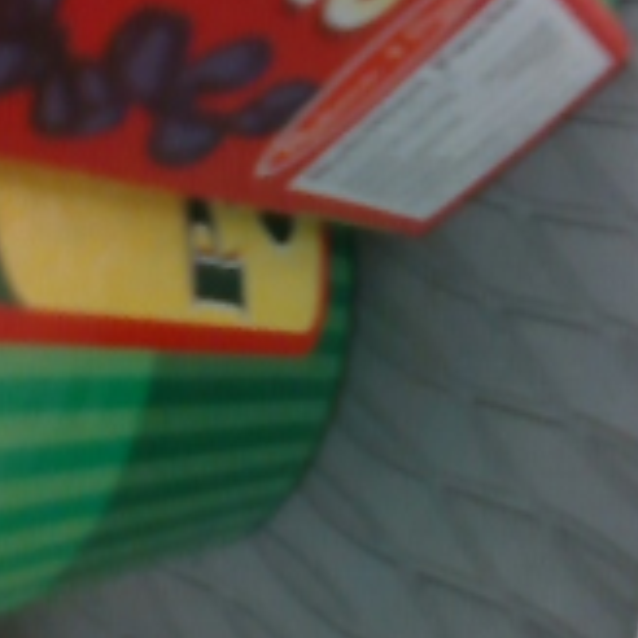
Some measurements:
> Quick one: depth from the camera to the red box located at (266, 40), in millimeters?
79 millimeters
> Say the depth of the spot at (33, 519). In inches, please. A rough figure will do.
4 inches
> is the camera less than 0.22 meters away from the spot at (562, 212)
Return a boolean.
True
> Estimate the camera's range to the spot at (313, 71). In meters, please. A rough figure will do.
0.09 meters
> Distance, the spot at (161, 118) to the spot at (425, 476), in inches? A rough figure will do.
3 inches
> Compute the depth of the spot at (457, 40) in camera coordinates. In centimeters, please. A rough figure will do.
10 centimeters
